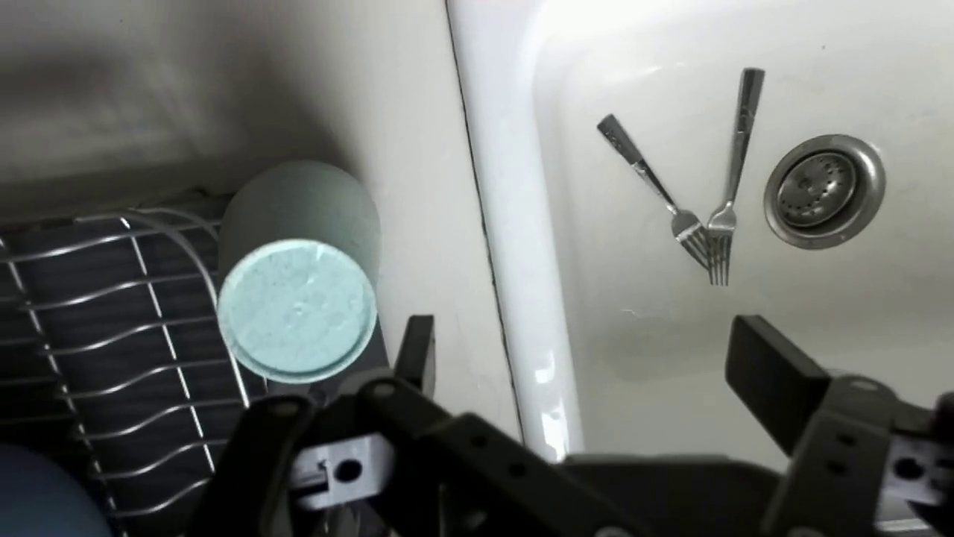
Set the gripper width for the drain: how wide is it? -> Around 11.3 centimeters.
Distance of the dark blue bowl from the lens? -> Around 34.3 centimeters.
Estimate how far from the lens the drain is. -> Around 54.9 centimeters.
